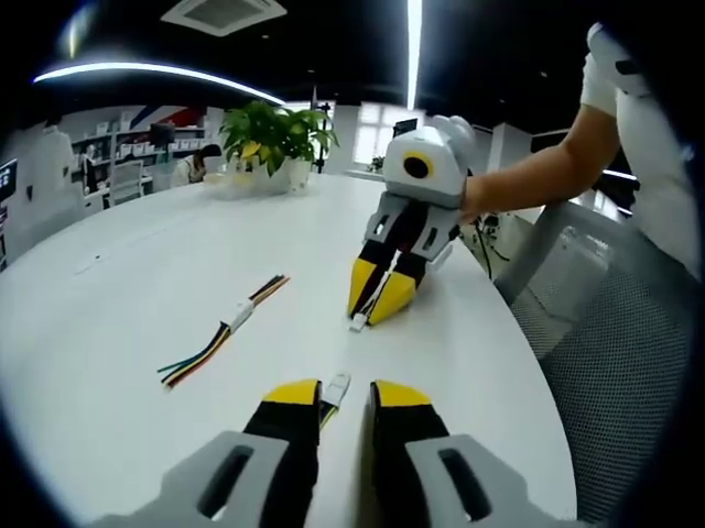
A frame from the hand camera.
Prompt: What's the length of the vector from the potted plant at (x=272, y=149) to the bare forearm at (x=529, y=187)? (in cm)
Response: Roughly 61.2 cm in a straight line.

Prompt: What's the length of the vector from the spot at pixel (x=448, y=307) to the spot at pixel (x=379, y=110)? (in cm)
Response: Roughly 547.6 cm in a straight line.

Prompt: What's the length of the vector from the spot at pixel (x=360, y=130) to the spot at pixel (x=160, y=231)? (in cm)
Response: Roughly 521.6 cm in a straight line.

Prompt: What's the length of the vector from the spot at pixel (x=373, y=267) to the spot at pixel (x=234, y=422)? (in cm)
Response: Roughly 15.6 cm in a straight line.

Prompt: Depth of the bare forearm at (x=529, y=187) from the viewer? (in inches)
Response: I'd estimate 9.1 in.

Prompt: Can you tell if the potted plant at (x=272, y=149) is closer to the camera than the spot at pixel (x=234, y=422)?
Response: No.

